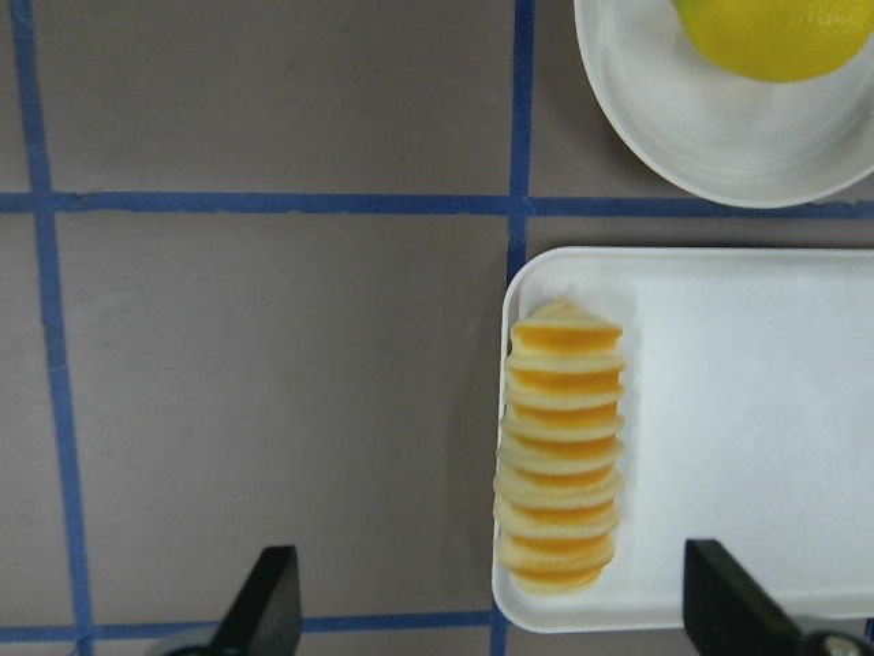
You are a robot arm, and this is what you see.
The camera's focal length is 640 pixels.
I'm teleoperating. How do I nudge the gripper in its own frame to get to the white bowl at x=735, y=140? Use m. 0.14 to the right, 0.14 up and 0.18 forward
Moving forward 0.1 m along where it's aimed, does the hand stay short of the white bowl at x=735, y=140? Yes
